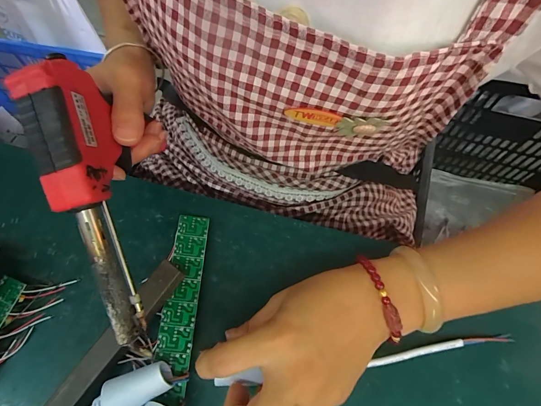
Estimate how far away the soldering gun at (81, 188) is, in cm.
19.6
